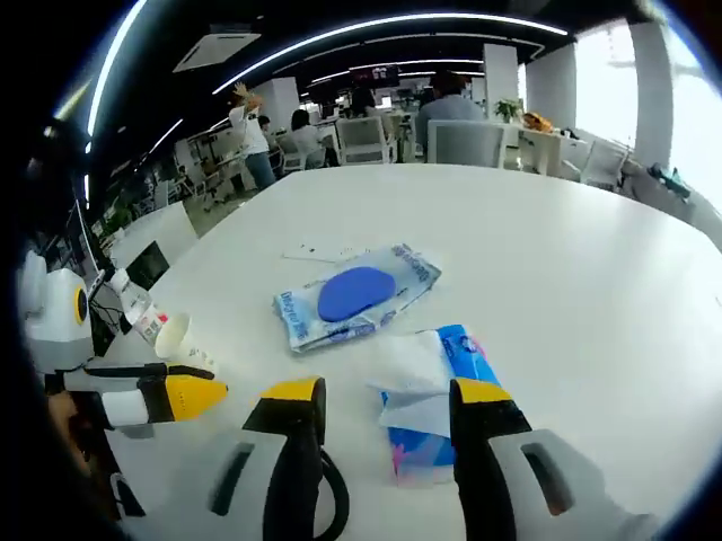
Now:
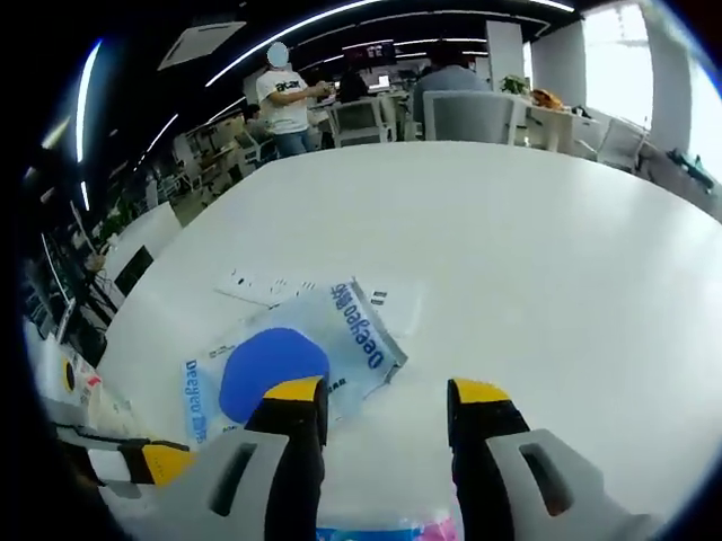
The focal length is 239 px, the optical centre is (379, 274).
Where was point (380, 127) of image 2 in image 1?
[383, 145]
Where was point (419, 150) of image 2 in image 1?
[424, 171]
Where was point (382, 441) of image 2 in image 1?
[430, 319]
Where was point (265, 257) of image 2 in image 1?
[326, 237]
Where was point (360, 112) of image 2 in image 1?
[364, 128]
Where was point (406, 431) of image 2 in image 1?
[442, 313]
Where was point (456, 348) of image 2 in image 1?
[463, 277]
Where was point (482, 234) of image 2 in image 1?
[473, 226]
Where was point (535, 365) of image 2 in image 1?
[507, 286]
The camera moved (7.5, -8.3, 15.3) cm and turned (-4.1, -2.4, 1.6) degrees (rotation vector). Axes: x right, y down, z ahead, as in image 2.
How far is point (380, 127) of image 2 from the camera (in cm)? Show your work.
In image 1: (383, 145)
Lens distortion: too large to triangulate
Depth by eye ≈ 194.7 cm
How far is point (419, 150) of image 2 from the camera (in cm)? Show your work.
In image 1: (424, 171)
Lens distortion: too large to triangulate
Depth by eye ≈ 55.9 cm
